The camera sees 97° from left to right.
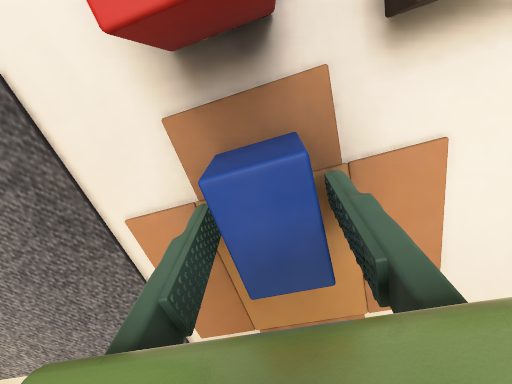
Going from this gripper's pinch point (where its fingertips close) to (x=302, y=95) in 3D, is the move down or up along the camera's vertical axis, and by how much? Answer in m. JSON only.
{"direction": "up", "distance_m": 0.055}

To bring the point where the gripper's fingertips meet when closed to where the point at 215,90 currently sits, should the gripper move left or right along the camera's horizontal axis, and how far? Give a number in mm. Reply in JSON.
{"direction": "left", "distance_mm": 31}

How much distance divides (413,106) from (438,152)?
31 mm

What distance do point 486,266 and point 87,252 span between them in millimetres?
300

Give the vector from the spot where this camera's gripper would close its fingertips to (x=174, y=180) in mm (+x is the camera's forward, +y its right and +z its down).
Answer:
(2, -62, -12)

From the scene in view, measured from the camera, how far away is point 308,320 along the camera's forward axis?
0.200 m

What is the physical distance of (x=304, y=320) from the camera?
201 mm

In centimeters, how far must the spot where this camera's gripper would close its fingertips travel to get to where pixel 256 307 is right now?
10.7

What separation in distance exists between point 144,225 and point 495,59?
221mm

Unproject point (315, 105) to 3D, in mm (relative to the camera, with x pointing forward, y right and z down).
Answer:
(122, 32, -46)

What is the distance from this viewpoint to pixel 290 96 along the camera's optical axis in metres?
0.120

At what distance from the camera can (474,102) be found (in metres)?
0.121

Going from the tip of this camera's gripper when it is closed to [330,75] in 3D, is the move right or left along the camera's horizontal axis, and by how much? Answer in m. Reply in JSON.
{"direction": "right", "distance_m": 0.030}

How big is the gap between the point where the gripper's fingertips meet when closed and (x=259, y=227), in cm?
3.9

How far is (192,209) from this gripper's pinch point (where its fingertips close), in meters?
0.053

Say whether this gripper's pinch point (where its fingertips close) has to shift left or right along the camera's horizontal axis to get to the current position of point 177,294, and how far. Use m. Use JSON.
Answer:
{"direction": "left", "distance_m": 0.038}

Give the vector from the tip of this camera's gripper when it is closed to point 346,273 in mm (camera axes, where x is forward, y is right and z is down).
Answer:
(28, 60, 58)

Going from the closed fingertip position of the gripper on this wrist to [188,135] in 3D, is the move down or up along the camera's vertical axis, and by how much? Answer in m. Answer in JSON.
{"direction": "up", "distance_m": 0.037}

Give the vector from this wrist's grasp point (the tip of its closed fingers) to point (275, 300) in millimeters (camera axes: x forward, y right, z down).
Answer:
(45, 8, 86)

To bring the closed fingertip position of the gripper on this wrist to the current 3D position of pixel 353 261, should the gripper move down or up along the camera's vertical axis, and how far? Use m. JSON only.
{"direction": "down", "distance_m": 0.047}
